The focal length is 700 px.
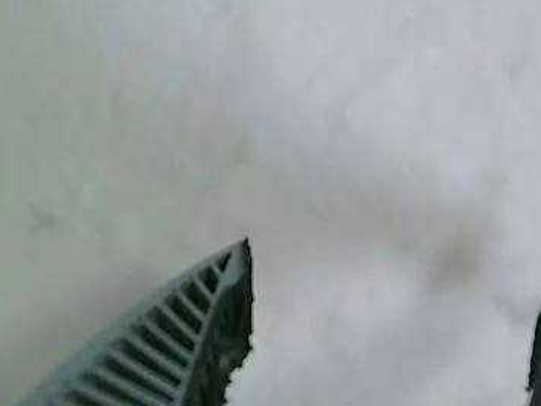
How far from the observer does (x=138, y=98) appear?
0.483ft

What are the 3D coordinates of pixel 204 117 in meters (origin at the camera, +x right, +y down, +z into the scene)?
(-0.014, -0.018, 0.146)

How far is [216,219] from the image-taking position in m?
0.15

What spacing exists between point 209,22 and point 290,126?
2.8 cm

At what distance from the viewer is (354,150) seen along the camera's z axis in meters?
0.14

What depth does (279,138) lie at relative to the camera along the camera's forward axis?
0.471 feet

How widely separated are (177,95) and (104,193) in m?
0.03

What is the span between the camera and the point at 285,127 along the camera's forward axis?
143mm

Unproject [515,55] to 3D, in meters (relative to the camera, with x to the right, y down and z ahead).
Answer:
(0.048, -0.029, 0.135)

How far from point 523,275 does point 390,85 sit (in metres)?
0.05

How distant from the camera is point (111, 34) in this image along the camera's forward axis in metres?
0.15

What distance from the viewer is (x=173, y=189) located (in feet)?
0.49

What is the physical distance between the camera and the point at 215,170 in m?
0.15

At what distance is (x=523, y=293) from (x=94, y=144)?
94mm

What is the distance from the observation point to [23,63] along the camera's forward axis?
150 millimetres

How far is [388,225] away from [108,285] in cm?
6.1

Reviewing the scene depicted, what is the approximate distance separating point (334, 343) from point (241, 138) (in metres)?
0.05

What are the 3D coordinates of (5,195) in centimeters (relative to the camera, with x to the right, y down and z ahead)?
(-5.8, -0.2, 15.4)
